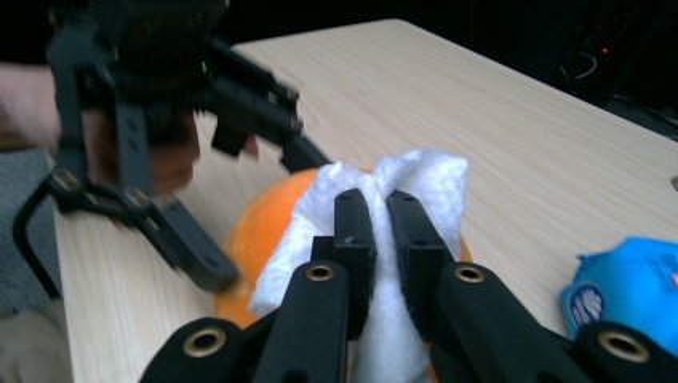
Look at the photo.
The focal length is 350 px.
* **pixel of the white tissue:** (440, 192)
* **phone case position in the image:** phone case not visible
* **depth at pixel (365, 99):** 44.1cm
